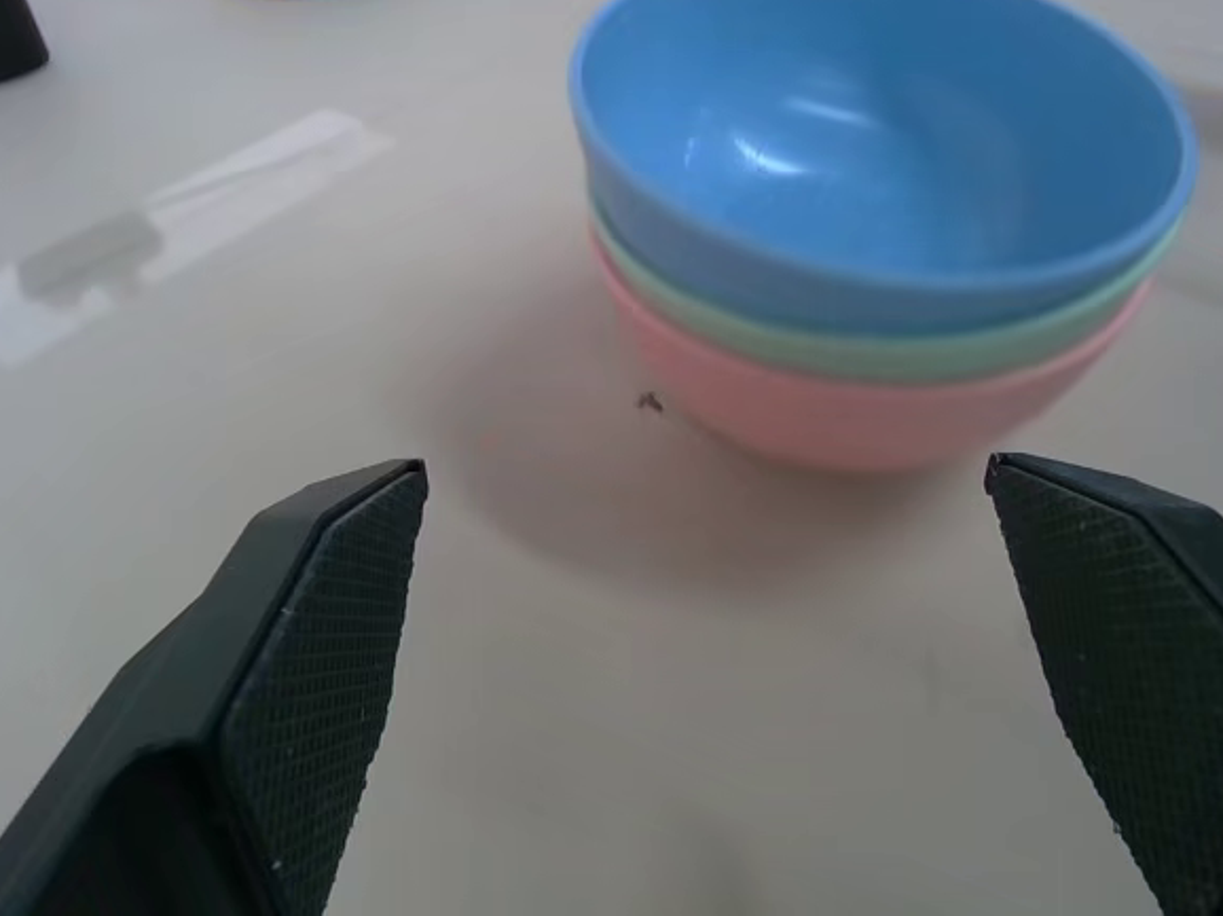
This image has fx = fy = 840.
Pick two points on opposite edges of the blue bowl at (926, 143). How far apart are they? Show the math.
True size ≈ 13.4 cm
Opposite edges: (578, 131), (1196, 153)
Size in pixels = sqrt((1196 - 578)^2 + (153 - 131)^2) = 618 px
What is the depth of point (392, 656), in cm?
9.0
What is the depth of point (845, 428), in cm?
17.8
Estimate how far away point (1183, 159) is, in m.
0.175
